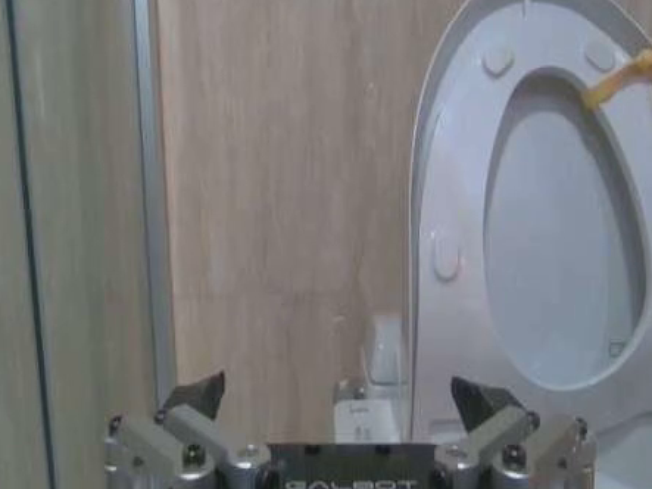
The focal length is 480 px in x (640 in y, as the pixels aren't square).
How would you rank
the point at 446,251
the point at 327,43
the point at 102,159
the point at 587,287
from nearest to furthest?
the point at 446,251
the point at 587,287
the point at 102,159
the point at 327,43

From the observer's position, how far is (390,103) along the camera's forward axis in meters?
0.889

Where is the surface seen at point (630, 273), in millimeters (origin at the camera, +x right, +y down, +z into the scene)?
(406, 29, 635)

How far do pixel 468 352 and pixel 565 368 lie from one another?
18.0 cm

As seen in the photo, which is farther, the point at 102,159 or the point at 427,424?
the point at 102,159

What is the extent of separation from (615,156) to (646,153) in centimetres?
3.3

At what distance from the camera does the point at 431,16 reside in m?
0.872

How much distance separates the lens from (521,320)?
642mm

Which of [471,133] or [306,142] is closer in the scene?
[471,133]

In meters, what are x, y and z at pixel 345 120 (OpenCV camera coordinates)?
(0.036, -0.173, 0.892)

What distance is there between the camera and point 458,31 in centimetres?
61.0

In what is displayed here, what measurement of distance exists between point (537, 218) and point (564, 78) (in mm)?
138

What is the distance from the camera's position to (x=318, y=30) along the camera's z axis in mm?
874

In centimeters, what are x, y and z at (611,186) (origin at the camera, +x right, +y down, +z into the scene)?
(37.3, -5.7, 62.3)

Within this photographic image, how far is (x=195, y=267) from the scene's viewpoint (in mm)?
919

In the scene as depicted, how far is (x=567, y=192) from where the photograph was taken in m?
0.638

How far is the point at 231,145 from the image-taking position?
0.896 meters

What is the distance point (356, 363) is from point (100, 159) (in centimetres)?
53.9

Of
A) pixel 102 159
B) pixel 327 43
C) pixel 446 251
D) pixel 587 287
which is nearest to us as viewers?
pixel 446 251

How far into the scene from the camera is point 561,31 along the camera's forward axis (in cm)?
61.3

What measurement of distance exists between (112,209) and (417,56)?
0.579 m

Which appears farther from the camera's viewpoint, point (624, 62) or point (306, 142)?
point (306, 142)

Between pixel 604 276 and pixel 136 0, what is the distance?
814 mm
